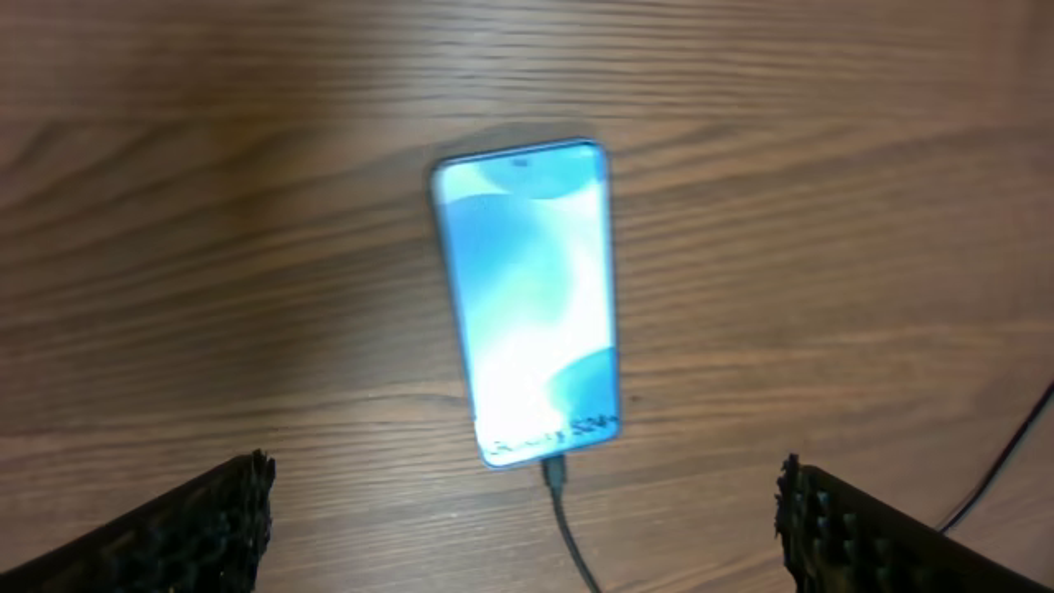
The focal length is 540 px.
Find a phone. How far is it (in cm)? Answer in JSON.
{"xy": [521, 196], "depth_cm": 22.8}
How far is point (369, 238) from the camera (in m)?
0.23
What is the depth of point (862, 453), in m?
0.36
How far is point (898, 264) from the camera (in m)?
0.31
